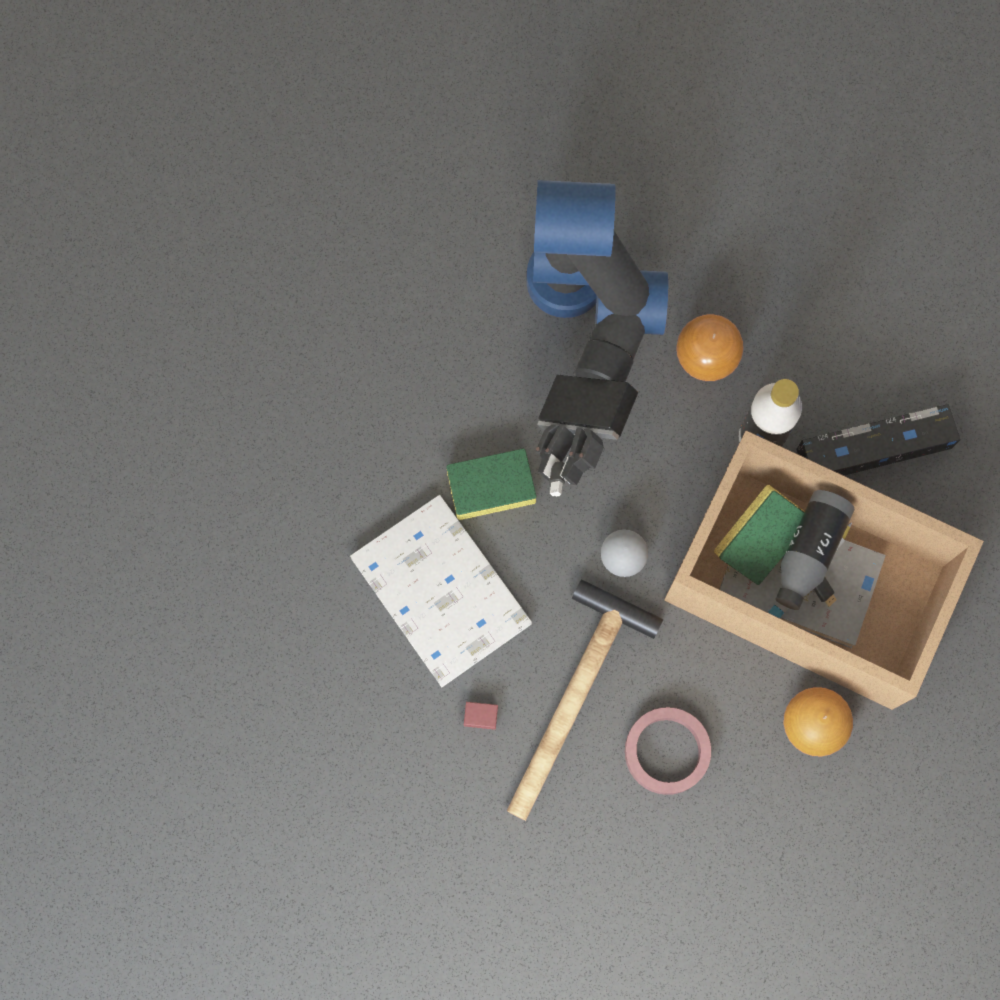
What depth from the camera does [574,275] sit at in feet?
6.579

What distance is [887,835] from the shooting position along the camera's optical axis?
1951 mm

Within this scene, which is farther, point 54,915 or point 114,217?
point 114,217

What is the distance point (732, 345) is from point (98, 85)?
0.903 meters

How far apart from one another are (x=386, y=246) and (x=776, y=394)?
1.833 feet

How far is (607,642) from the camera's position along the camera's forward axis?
198.4 cm

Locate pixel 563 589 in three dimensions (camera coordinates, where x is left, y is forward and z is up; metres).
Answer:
(-0.077, 2.024, -0.109)

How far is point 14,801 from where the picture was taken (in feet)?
6.441

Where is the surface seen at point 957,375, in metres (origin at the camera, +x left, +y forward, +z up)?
(-0.575, 2.089, 0.157)

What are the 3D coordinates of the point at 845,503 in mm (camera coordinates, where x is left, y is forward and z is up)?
(-400, 1922, -4)

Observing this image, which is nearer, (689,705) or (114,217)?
(689,705)

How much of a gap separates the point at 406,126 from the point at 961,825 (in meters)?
1.118

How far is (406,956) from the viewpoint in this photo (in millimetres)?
1919

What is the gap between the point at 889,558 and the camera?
202.9 centimetres

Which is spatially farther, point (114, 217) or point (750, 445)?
point (114, 217)

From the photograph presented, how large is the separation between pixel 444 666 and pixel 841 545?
19.73 inches

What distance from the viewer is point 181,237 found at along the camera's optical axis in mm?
2137

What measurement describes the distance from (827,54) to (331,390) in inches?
31.31

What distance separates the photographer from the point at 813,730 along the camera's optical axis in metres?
1.911

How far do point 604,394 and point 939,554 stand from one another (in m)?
0.446

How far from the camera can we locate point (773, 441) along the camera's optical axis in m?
1.990
